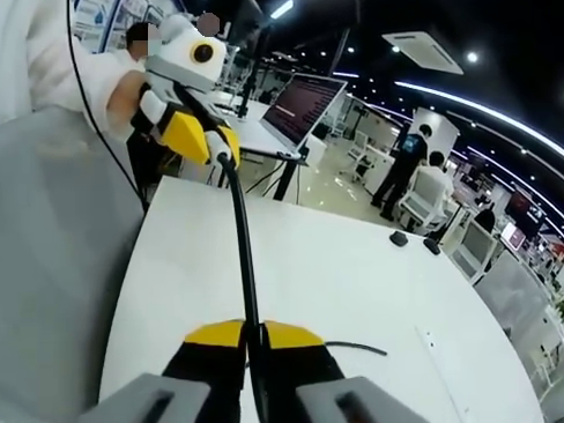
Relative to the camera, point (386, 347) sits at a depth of 0.37 metres.
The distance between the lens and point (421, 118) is 5.16 metres.
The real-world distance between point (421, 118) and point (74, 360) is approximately 6.77 metres.
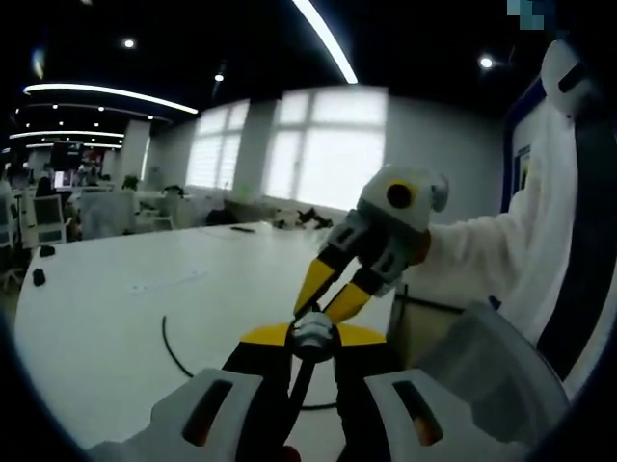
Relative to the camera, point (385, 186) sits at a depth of 0.18 metres.
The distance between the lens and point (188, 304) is 0.43 metres.
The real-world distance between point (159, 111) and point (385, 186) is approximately 5.39 metres.
